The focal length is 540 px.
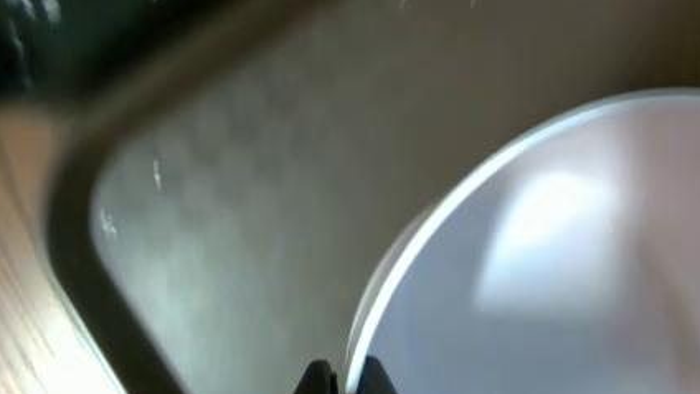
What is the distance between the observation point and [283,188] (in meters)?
0.202

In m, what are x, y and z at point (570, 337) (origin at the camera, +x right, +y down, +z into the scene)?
(0.054, 0.034, 0.131)

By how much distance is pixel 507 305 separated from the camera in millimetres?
127

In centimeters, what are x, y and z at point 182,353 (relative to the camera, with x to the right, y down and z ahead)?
(-6.4, 6.0, 20.0)

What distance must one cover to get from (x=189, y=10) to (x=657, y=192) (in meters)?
0.173

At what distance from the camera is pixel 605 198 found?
12.8 cm

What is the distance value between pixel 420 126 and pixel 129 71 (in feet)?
0.376

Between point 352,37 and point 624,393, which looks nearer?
point 624,393

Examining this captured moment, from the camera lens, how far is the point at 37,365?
0.205m

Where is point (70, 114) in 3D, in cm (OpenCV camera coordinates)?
(-11.0, -3.2, 20.7)

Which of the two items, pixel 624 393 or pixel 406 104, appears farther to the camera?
pixel 406 104

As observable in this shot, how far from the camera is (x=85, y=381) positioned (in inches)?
8.01

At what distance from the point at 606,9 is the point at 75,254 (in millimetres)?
219

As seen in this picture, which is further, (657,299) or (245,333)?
(245,333)

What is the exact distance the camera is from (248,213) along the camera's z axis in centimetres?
20.2

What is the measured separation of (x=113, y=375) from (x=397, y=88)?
150mm

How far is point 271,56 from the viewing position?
205mm

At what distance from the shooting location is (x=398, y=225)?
0.656 feet

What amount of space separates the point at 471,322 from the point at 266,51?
0.431 ft

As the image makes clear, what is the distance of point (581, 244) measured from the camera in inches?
5.09

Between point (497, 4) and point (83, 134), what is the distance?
6.35 inches
